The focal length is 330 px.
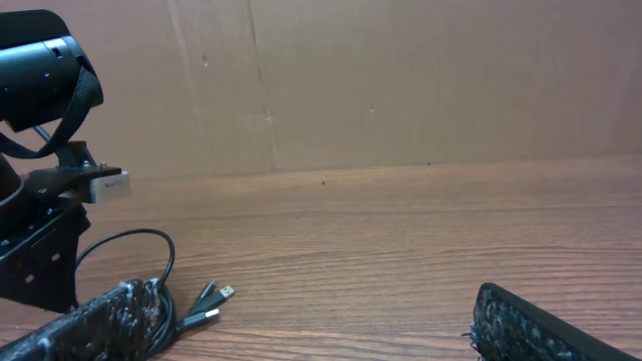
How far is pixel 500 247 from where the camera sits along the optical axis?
37.8 cm

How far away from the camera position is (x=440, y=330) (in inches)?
11.34

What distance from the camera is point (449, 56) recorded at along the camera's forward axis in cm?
53.1

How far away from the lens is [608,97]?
1.733 ft

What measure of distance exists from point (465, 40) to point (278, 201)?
400mm

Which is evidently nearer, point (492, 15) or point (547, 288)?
point (547, 288)

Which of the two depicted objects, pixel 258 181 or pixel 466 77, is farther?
pixel 258 181

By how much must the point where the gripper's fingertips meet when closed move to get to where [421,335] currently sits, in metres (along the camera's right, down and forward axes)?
(0.092, 0.104, 0.191)

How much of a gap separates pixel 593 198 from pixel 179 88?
0.692 metres

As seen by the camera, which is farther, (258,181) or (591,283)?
(258,181)

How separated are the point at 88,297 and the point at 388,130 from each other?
508 mm

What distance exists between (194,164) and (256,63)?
0.820 ft

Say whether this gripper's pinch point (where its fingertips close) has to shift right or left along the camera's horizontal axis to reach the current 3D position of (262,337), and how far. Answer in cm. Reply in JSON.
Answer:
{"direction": "left", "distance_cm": 5.2}

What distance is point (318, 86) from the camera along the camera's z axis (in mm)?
577

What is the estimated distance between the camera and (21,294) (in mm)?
228

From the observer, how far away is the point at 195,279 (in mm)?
389

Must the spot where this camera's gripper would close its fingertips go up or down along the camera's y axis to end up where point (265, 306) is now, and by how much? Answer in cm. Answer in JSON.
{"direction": "down", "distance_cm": 9.8}

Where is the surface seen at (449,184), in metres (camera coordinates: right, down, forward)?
(0.216, 0.008, 0.532)

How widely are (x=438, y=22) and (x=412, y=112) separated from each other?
148 millimetres

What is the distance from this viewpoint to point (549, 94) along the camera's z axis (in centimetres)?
53.7

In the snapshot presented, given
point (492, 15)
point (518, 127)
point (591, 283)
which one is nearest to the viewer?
point (591, 283)

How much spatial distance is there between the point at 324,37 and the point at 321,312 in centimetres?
42.9

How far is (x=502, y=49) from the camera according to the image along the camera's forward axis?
517mm

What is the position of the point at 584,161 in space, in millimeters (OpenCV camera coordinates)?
(453, -29, 548)

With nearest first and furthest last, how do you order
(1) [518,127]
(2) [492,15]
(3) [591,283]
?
(3) [591,283], (2) [492,15], (1) [518,127]

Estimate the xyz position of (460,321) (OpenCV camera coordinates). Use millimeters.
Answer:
(130, 130, 294)

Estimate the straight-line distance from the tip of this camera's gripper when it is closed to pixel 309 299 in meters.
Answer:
0.262
